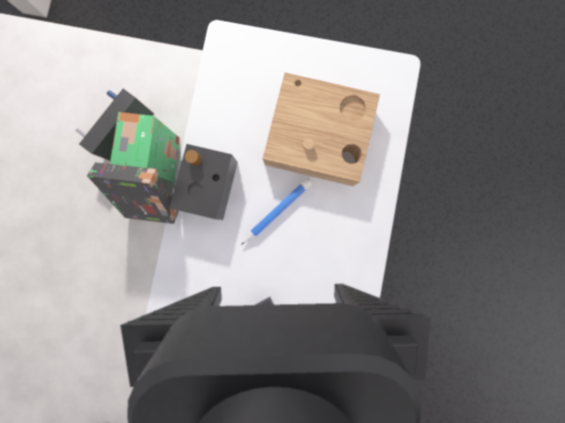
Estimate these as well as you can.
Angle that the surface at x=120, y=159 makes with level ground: 0°
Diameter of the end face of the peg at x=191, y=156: 18 mm
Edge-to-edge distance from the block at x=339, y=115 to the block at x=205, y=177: 43 mm
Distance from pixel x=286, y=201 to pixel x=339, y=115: 148 mm
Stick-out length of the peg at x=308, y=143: 12 mm
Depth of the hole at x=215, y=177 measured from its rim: 12 mm
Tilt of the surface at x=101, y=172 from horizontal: 28°
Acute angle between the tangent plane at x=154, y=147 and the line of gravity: 1°
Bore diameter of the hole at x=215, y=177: 11 mm
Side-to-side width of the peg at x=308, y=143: 15 mm
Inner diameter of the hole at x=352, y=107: 39 mm
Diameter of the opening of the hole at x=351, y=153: 30 mm
